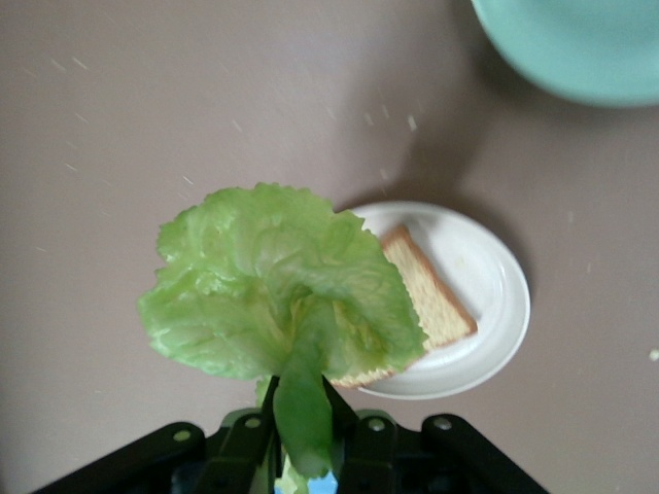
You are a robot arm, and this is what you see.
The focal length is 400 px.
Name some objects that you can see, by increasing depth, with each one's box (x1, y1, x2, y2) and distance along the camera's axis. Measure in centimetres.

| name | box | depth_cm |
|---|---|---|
| teal bowl | [472, 0, 659, 107] | 22.7 |
| white plate | [352, 202, 530, 399] | 31.2 |
| bread slice | [333, 224, 478, 388] | 32.2 |

